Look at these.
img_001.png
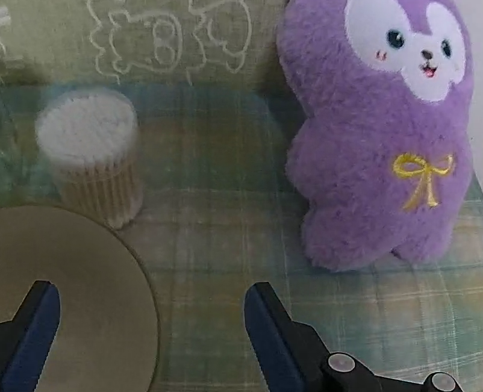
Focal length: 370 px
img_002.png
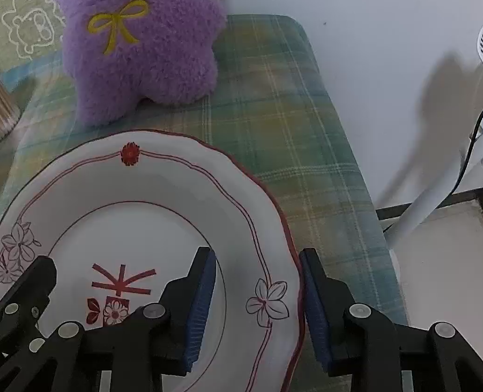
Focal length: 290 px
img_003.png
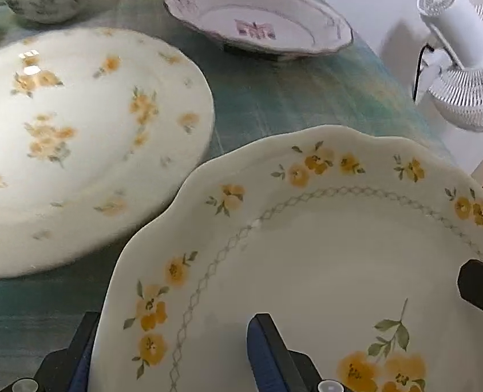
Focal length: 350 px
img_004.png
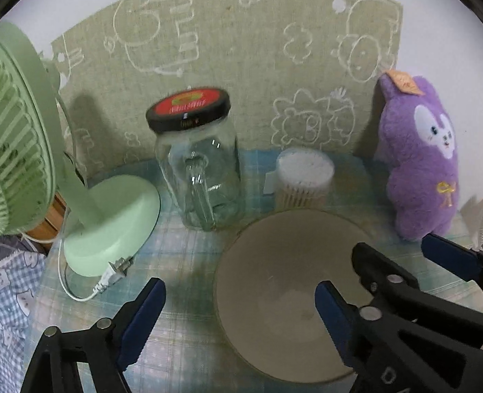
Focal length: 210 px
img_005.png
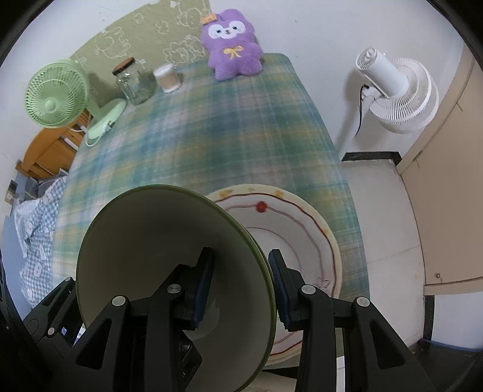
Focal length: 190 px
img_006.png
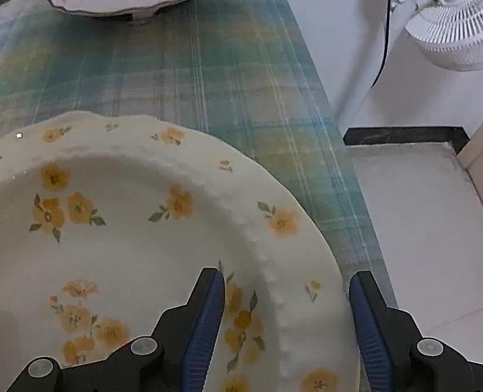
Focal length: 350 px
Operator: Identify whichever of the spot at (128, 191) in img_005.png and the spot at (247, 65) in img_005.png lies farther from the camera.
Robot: spot at (247, 65) in img_005.png
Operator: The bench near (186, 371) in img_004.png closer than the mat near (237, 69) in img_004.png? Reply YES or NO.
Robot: YES
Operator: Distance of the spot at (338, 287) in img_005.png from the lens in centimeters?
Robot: 15.4
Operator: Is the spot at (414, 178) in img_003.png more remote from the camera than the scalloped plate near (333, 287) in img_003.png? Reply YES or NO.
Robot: YES
